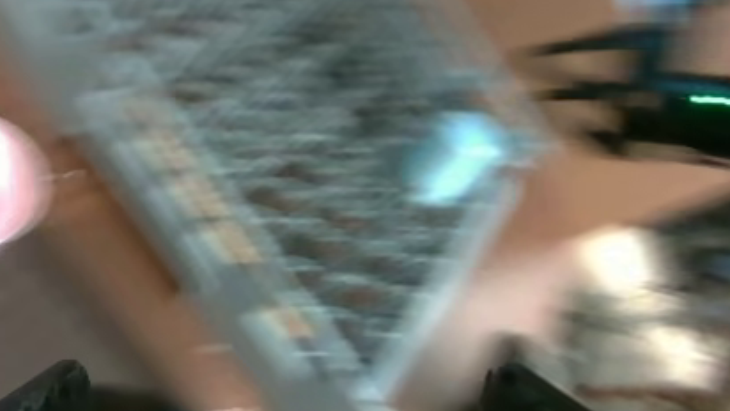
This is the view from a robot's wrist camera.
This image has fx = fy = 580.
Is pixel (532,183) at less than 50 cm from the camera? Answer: Nope
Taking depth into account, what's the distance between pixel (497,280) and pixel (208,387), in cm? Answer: 43
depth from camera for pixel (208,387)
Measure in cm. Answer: 41
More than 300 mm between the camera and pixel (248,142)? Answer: Yep
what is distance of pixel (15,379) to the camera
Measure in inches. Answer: 13
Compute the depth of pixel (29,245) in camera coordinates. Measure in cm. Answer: 36
